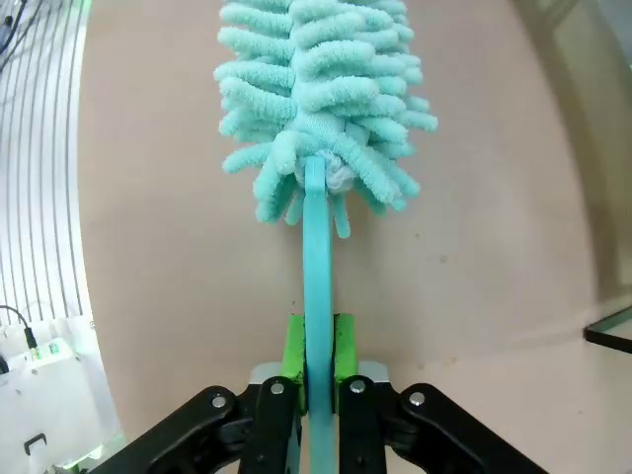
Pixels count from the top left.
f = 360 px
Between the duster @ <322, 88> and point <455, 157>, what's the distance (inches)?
7.2 in

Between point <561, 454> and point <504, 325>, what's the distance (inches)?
6.2 in

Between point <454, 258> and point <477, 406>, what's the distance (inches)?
4.8 in

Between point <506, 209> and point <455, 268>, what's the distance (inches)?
2.5 in

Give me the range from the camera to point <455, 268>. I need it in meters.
0.252 m

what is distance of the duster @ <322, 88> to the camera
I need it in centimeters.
11.0 cm

